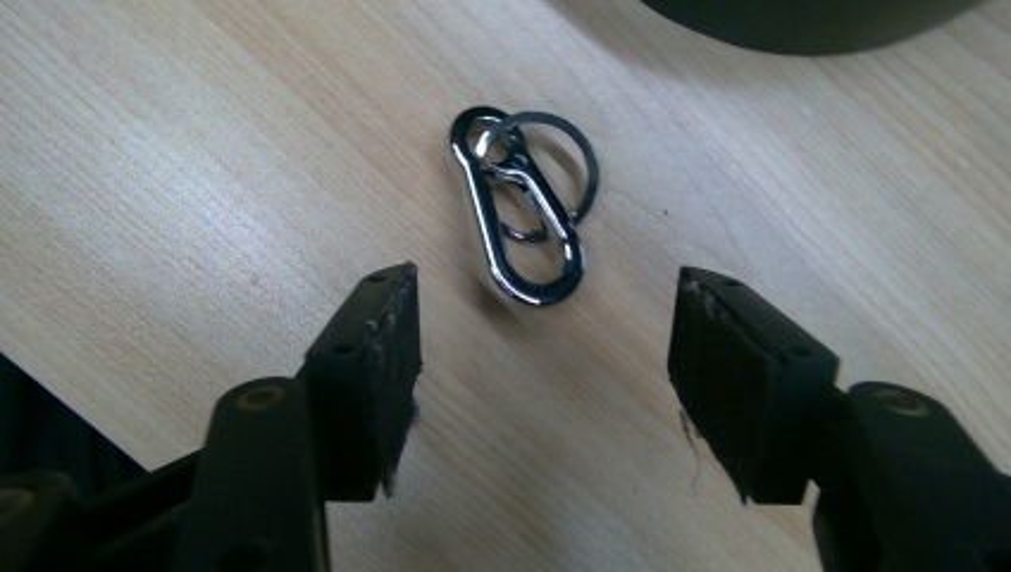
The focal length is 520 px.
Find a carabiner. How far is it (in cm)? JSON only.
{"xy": [518, 172], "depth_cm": 11.8}
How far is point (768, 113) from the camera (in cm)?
12.6
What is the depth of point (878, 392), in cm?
6.8
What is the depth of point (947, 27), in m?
0.128
